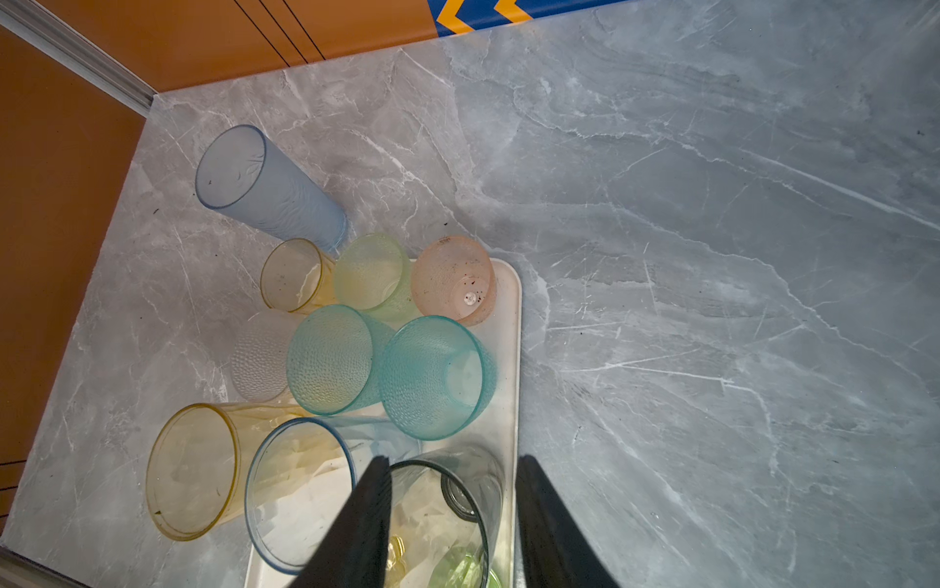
Quick check: width of the tall smoke-grey faceted tumbler located at [246, 162] in cm? Use a full sentence.
Answer:
A grasp on the tall smoke-grey faceted tumbler located at [246, 162] requires a jaw opening of about 7.3 centimetres.
whats closer to the camera the dimpled teal tumbler located at [438, 368] or the tall smoke-grey faceted tumbler located at [246, 162]
Use a full sentence.
Answer:
Of the two, the dimpled teal tumbler located at [438, 368] and the tall smoke-grey faceted tumbler located at [246, 162], the one nearest the camera is the dimpled teal tumbler.
For a 10 centimetres opening, is the dimpled teal tumbler located at [438, 368] narrow enough?
Answer:
Yes.
What's the 3D distance the tall smoke-grey faceted tumbler located at [246, 162] to the dimpled teal tumbler located at [438, 368] in cm? Use a full sentence.
Answer:
The Euclidean distance from the tall smoke-grey faceted tumbler located at [246, 162] to the dimpled teal tumbler located at [438, 368] measures 28.6 centimetres.
